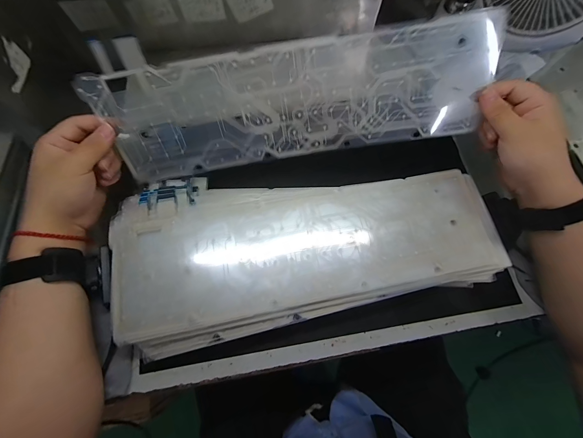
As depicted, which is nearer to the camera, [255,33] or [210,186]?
[210,186]

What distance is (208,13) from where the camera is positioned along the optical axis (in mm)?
394

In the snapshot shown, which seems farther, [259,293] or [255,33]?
[255,33]

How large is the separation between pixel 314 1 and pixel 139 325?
1.607 ft

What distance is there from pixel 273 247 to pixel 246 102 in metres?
0.169

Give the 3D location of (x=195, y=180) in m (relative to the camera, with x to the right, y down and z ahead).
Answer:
(-0.129, -0.052, 0.367)

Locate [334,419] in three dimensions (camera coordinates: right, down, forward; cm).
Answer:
(7.1, 33.3, 44.4)

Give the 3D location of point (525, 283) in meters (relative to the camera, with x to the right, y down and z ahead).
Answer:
(0.311, 0.085, 0.347)

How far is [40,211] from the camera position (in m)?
0.284

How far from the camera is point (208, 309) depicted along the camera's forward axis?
294 millimetres

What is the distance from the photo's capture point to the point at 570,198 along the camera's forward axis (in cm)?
27.0

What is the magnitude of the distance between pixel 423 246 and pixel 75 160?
39.3cm

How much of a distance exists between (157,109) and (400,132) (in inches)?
11.24

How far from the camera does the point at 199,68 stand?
0.929ft

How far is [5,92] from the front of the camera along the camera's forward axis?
301 mm

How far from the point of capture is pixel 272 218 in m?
0.324

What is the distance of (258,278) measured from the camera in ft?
0.984

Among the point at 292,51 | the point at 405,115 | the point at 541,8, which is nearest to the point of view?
the point at 292,51

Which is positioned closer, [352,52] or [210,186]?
[352,52]

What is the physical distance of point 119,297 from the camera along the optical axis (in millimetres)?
298

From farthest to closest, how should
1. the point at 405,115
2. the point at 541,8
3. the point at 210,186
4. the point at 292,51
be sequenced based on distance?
the point at 541,8 > the point at 210,186 > the point at 405,115 > the point at 292,51

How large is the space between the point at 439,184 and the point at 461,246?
8.1 cm

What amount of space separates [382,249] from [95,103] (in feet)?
1.144
